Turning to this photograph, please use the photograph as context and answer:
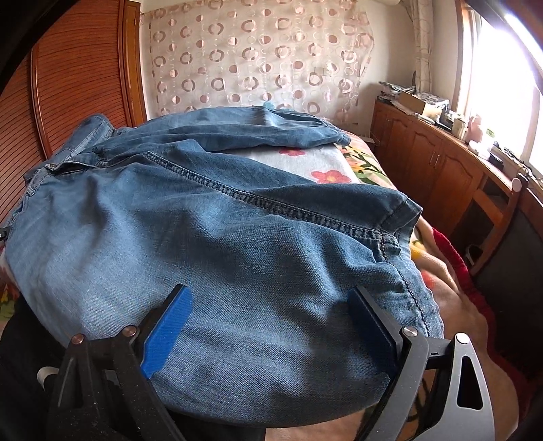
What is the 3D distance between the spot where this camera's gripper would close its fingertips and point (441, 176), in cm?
132.3

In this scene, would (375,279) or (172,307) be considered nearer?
(172,307)

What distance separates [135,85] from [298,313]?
2.439 m

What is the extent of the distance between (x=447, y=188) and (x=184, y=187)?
4.273 ft

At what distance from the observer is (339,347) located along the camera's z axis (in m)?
0.085

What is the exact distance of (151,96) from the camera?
66.58 inches

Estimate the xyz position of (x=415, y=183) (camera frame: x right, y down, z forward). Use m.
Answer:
(1.008, -0.329, 1.193)

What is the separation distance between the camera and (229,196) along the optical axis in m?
0.149

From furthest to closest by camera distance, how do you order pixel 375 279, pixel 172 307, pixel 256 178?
pixel 256 178
pixel 375 279
pixel 172 307

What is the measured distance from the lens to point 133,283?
0.325 ft

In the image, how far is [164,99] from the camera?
5.708 ft

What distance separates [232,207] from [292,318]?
81 mm

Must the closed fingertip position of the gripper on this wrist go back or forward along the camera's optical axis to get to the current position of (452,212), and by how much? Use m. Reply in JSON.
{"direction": "forward", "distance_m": 0.715}

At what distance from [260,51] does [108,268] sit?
7.002 ft

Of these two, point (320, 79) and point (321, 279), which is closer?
point (321, 279)

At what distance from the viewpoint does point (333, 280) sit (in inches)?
4.21

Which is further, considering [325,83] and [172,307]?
[325,83]

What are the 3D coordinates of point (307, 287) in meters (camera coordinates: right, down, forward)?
(0.019, 0.028, 0.103)

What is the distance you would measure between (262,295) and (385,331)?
0.062 meters

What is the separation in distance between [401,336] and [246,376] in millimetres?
65

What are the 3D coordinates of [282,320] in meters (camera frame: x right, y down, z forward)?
(0.006, 0.043, 0.097)

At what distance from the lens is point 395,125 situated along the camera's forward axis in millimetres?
1352

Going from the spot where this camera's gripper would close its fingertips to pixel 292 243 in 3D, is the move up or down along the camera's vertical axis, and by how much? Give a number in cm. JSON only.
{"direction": "up", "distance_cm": 3.0}

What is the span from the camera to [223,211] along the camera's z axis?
136 millimetres

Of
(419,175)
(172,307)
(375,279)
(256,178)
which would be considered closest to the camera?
(172,307)

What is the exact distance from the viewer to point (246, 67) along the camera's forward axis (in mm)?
1548

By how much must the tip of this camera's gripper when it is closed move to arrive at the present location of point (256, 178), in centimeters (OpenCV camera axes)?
(-1.2, -7.7, 3.3)
